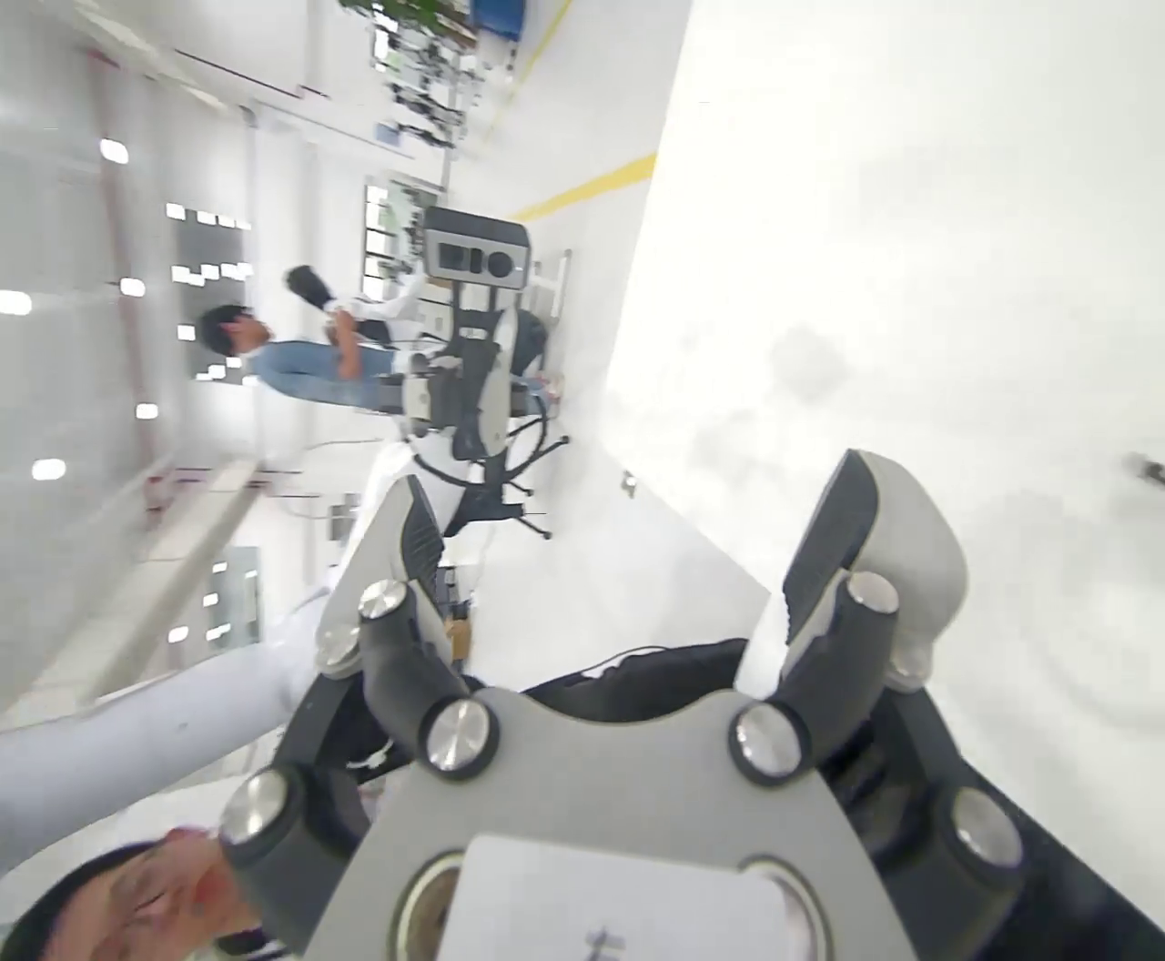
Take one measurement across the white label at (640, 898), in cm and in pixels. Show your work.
True span ≈ 3.6 cm
Endpoints: (455, 898), (782, 898)
Span in the image = 782 − 455 = 327 px
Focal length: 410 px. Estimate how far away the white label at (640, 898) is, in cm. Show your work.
Depth = focal length × true span ÷ span in the image = 410 × 3.6 ÷ 327 = 4.5 cm
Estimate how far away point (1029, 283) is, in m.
0.18
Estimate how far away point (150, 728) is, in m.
0.37
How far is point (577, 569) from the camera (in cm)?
226.9
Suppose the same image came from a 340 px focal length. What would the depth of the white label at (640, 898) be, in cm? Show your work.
Depth = focal length × true span ÷ span in the image = 340 × 3.6 ÷ 327 = 3.7 cm
